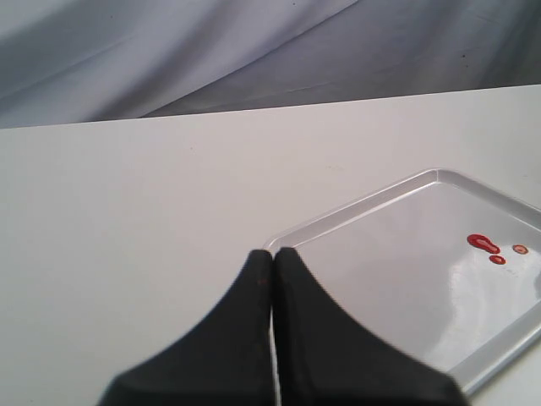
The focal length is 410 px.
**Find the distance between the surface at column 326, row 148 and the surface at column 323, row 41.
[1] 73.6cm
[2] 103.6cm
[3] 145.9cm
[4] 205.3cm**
1

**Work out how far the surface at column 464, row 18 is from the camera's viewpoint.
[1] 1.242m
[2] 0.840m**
1

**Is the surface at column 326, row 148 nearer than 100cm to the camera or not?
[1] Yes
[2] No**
1

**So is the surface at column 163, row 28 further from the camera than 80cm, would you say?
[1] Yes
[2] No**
1

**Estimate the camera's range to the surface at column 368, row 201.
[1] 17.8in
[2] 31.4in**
1

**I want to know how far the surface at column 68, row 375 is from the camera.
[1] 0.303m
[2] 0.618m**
1

